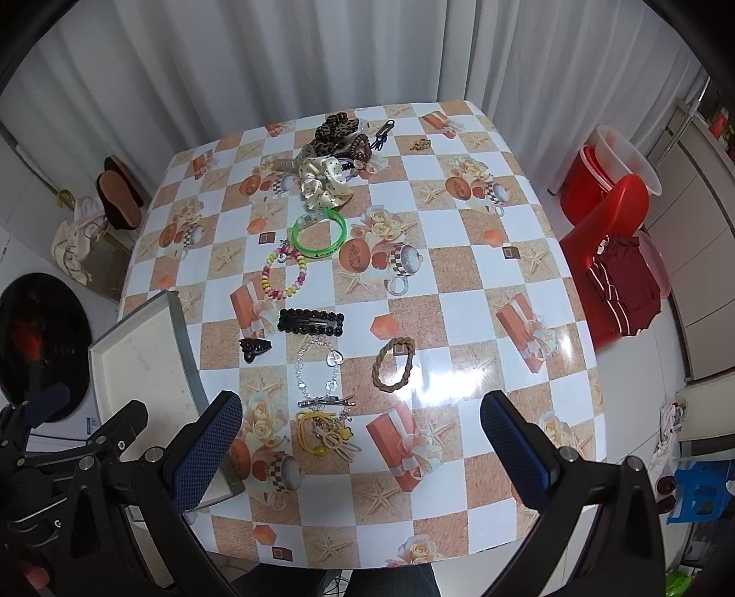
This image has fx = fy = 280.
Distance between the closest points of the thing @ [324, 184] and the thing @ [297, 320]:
14.7 cm
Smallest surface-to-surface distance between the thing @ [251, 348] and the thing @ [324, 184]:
19.5 cm
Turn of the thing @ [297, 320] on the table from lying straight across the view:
6 degrees
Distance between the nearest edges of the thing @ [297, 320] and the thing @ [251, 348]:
2.0 cm
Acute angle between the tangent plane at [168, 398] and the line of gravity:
87 degrees
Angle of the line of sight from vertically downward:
23 degrees
